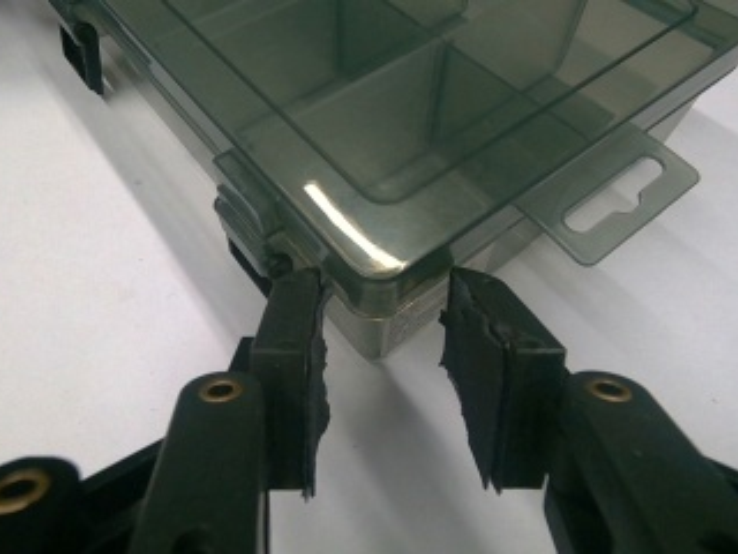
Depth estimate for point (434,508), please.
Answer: About 11.3 cm
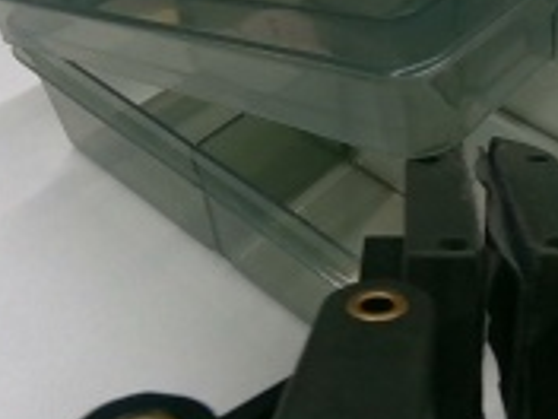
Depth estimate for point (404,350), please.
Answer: About 6.7 cm
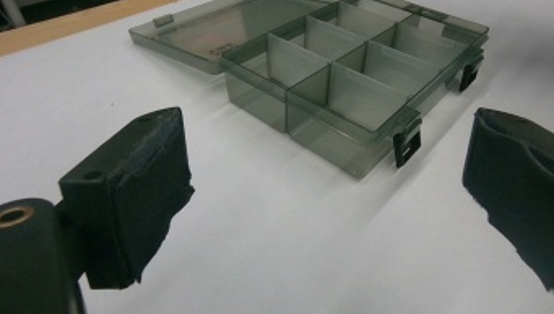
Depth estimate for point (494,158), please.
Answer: About 8.2 cm
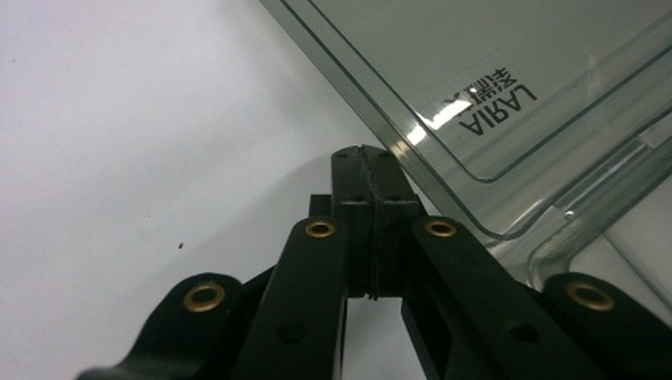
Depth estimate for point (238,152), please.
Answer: About 11.5 cm
